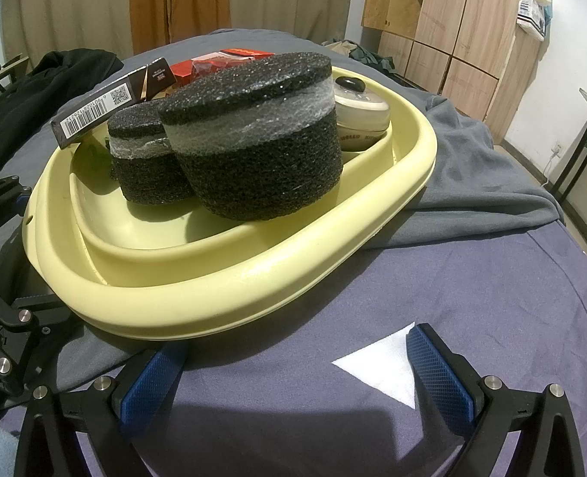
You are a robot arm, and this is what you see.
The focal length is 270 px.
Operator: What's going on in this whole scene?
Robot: A yellow basin holding dark speckled foam-like pieces, a box with a barcode and other items rests on grey and purple fabric. Black gripper fingers with blue textured pads reach in from the bottom, with a white triangular patch on the purple fabric between them. Wooden cabinet panels, a curtain and a white wall can be seen in the background.
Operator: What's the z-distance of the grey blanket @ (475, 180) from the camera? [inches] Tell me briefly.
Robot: Around 7.0 in.
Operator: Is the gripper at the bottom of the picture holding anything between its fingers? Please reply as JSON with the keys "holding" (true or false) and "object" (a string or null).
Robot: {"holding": false, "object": null}
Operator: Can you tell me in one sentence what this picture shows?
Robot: A yellow basin filled with assorted items, including black and grey foam-like pieces, sits on a cloth-covered surface in front of an open gripper with blue pads.
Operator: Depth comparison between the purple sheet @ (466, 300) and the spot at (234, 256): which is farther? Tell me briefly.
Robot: The farther one is the purple sheet @ (466, 300).
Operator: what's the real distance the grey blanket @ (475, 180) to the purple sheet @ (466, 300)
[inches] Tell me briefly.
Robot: roughly 4.4 in
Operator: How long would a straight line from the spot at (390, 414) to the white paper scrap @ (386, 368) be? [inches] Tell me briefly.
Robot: That's roughly 0.9 in.
